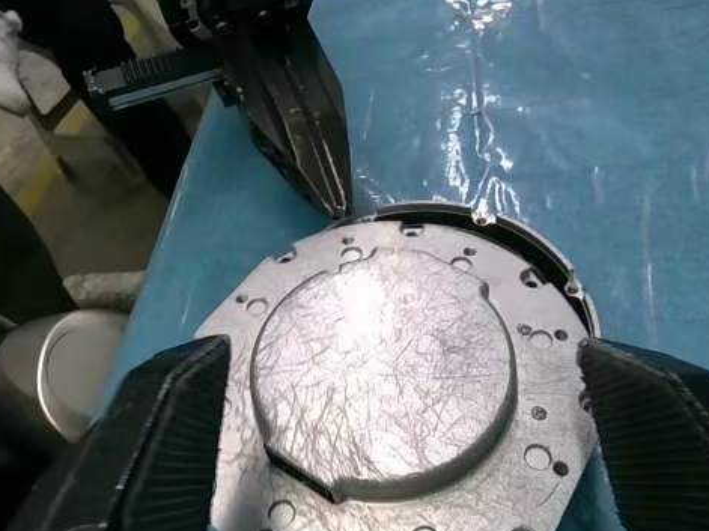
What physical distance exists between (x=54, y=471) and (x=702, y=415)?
0.244ft

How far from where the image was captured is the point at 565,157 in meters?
0.233

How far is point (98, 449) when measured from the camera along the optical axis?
0.065 meters

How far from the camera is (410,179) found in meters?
0.239

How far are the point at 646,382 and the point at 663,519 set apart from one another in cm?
1.8

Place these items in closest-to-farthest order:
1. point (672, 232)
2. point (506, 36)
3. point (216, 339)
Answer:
point (216, 339), point (672, 232), point (506, 36)

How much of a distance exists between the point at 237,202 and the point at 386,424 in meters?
0.160

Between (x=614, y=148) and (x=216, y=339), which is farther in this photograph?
(x=614, y=148)

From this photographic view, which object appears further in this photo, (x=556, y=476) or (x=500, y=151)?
(x=500, y=151)

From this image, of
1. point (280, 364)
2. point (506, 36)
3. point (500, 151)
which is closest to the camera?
point (280, 364)

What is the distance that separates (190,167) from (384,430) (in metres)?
0.197

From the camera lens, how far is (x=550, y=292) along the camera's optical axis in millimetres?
137

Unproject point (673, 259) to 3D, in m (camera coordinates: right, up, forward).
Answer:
(0.100, 0.002, 0.190)

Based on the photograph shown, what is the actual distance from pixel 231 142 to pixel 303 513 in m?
0.206

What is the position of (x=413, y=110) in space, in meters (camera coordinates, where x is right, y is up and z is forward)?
(0.026, 0.068, 0.270)

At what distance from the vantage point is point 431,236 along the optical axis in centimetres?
15.4

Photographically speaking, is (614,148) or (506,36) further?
(506,36)

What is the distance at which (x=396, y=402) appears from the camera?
115mm

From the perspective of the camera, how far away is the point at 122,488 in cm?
6.0

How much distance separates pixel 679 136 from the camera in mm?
226

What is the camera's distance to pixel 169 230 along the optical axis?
0.822 ft

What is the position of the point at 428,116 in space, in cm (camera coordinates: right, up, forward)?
(3.2, 6.4, 26.5)

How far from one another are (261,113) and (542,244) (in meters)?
0.103
